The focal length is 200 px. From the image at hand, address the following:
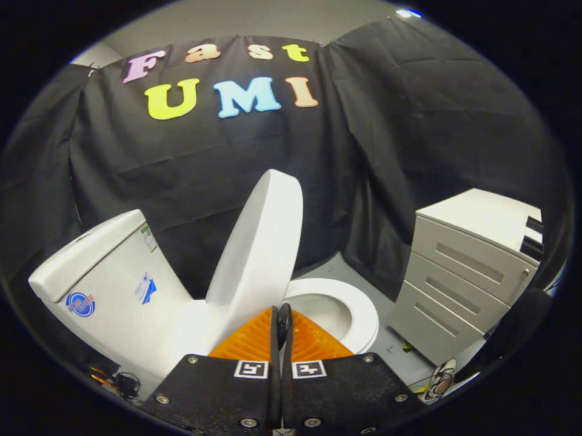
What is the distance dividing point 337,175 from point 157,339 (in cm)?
126.7

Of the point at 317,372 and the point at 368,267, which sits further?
the point at 368,267

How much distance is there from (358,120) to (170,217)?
125.3 centimetres

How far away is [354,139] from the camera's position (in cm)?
112.3

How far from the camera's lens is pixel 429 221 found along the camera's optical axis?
0.405 m

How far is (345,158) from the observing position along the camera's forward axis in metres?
1.185

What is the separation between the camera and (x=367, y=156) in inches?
42.03

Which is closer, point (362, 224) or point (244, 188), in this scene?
point (244, 188)

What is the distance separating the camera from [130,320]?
193 mm

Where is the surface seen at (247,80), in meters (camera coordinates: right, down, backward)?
(-0.261, -0.985, -0.925)

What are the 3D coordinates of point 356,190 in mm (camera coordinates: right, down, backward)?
(420, -206, -1224)

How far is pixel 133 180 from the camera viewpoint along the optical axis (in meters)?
0.752

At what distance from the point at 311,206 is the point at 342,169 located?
13.51 inches

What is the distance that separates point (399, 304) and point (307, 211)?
31.00 inches

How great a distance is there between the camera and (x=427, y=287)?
0.435 meters

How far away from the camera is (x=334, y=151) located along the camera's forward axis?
1.194 m

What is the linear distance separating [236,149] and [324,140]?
1.841 feet

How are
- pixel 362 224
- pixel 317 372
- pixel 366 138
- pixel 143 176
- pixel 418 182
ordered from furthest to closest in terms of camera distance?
pixel 362 224, pixel 366 138, pixel 418 182, pixel 143 176, pixel 317 372

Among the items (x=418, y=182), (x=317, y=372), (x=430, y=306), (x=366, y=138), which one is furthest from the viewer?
(x=366, y=138)

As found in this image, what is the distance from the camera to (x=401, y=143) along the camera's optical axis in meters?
0.914

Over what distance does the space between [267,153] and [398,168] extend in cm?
73.6

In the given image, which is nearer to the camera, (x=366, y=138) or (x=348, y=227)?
(x=366, y=138)

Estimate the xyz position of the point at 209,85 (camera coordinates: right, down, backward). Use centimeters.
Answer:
(-47.0, -91.7, -84.5)
